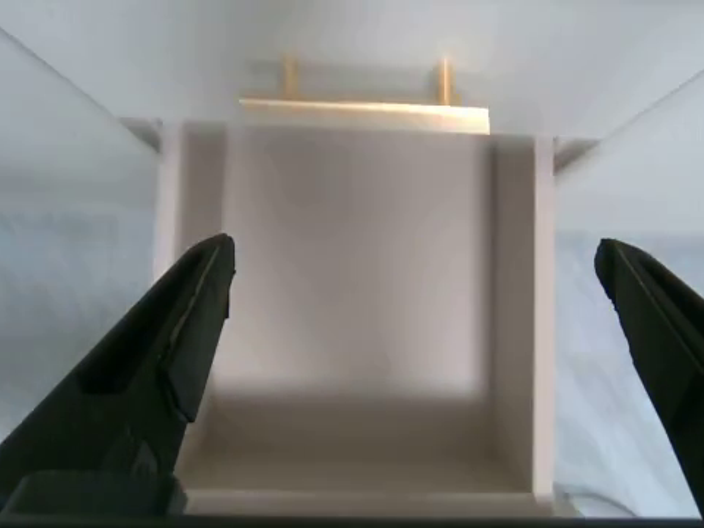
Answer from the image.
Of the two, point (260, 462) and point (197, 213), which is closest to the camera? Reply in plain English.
It's point (197, 213).
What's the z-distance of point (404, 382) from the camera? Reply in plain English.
About 22.0 inches.
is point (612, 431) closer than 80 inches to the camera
Yes
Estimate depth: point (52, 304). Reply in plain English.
Its depth is about 37.0 inches.
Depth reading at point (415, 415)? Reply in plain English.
21.9 inches or so.
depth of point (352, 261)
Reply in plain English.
Approximately 21.9 inches.
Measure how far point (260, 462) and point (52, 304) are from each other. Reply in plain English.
Around 24.1 inches.
